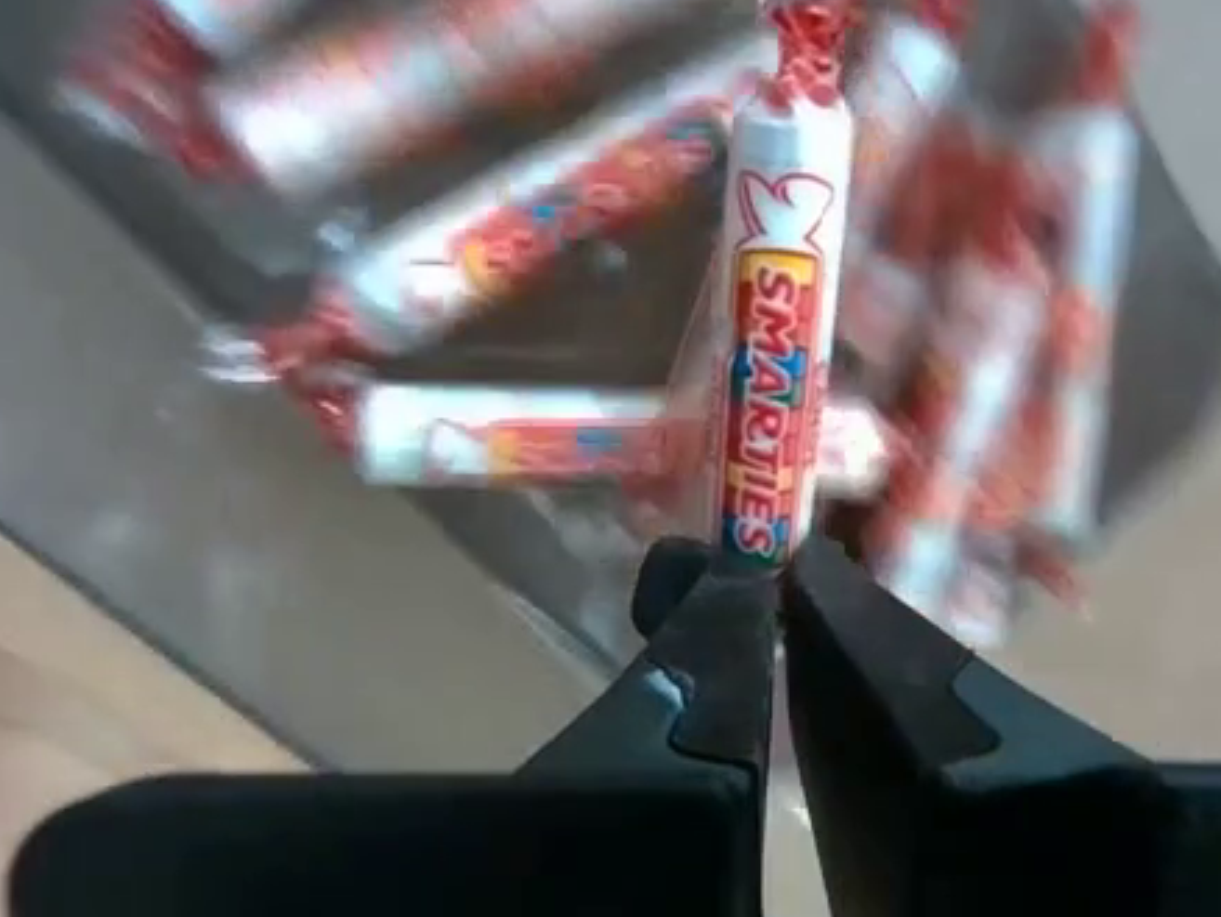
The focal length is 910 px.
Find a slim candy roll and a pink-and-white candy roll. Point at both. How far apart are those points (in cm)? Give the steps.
Slim candy roll: at (795, 121), depth ~ 9.1 cm
Pink-and-white candy roll: at (466, 249), depth ~ 10.9 cm
Offset across the image ~ 3.9 cm
Depth offset = 10.9 - 9.1 = 1.8 cm
Distance = sqrt(offset across the image**2 + depth offset**2) = sqrt(3.9**2 + 1.8**2) = 4.3 cm
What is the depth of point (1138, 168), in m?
0.141
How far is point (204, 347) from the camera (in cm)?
12.3
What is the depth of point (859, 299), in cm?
11.8
